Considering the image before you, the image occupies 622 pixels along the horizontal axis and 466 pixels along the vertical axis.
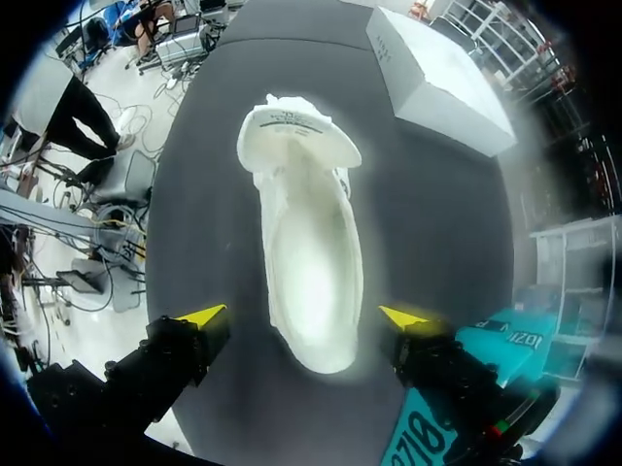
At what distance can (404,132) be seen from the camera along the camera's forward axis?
11.05 inches

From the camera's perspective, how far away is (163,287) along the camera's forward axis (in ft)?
0.71

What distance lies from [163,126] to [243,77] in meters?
1.22

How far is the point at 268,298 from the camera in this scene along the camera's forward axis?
0.23 metres

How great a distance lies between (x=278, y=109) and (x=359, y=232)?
7.67 inches

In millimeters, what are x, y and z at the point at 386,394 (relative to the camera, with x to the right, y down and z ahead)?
(126, 248, 226)

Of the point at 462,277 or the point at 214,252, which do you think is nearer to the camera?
the point at 214,252

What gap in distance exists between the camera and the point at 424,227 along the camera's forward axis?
0.26 metres

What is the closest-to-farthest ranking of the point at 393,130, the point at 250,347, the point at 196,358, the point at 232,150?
the point at 196,358, the point at 250,347, the point at 232,150, the point at 393,130

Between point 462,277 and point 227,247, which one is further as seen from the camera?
point 462,277

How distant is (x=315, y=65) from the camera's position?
0.934 ft

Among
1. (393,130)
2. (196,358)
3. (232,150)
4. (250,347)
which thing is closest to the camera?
(196,358)

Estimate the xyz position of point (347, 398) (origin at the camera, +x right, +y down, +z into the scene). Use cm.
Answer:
(6.1, 23.7, 22.1)

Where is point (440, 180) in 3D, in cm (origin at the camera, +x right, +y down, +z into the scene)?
(22.5, -8.9, 27.7)

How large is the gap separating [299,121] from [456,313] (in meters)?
0.35

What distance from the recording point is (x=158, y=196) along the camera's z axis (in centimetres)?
22.9

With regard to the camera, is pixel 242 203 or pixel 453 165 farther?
pixel 453 165

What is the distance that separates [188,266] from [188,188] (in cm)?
10.1

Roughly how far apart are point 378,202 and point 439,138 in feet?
0.68

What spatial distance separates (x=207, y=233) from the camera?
0.23 metres

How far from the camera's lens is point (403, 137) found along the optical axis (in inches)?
10.98

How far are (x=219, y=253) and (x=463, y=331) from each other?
0.40 metres

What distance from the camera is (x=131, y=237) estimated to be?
29.43 inches
